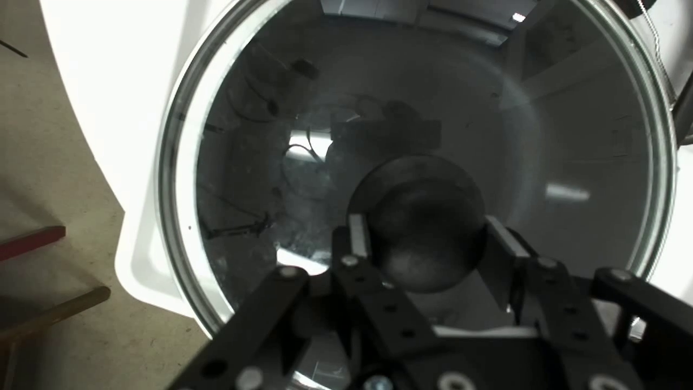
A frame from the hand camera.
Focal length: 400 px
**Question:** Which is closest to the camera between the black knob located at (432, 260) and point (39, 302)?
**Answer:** the black knob located at (432, 260)

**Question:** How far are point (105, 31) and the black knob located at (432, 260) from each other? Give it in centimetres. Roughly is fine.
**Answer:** approximately 31cm

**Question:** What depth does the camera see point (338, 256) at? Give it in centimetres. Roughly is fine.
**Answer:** approximately 13cm

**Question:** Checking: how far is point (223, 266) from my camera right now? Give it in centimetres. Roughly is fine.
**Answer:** approximately 21cm

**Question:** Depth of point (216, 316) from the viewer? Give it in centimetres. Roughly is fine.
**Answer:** approximately 21cm

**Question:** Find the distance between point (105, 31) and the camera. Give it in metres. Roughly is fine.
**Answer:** approximately 0.31m

